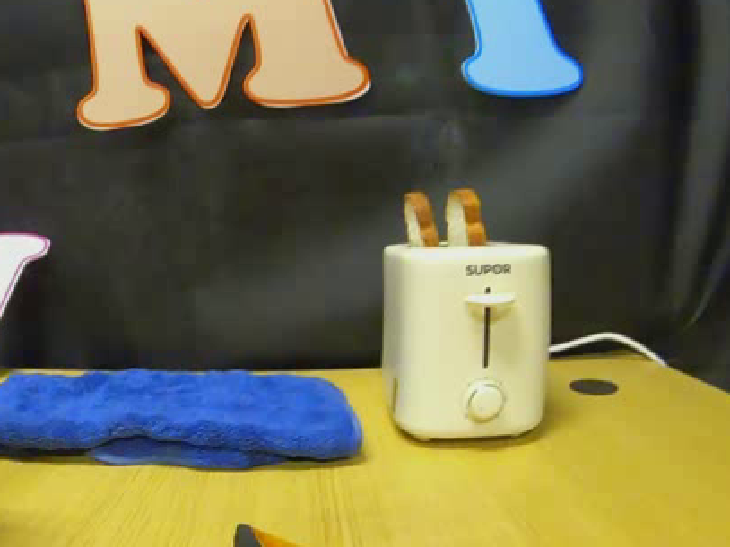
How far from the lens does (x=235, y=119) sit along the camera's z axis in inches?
27.41

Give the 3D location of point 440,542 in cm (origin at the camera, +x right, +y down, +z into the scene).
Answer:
(5.9, 17.0, 30.7)

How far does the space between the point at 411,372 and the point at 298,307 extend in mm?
284

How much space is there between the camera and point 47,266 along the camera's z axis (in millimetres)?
694

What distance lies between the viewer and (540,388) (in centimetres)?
46.7

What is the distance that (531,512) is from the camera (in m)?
0.340

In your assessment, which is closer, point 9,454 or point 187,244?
point 9,454

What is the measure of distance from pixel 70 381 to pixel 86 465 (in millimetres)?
151

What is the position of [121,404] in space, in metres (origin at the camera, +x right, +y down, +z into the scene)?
(-0.198, 0.126, 0.437)

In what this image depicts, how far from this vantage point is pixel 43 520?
283 millimetres

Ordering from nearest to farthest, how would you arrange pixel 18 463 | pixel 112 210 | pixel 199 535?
1. pixel 199 535
2. pixel 18 463
3. pixel 112 210

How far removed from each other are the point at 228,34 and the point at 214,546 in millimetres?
663

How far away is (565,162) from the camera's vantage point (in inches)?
28.40

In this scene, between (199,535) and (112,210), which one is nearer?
(199,535)

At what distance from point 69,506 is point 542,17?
2.716ft

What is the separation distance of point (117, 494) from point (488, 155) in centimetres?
60.3

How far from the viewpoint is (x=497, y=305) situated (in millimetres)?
448

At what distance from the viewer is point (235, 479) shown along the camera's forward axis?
0.384 meters

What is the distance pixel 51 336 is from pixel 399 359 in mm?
507

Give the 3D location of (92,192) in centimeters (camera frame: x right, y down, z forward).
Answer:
(-35.3, -12.6, 69.0)

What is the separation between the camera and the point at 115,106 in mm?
678

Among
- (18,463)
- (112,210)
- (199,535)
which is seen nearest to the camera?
(199,535)

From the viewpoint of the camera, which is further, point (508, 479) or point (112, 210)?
point (112, 210)
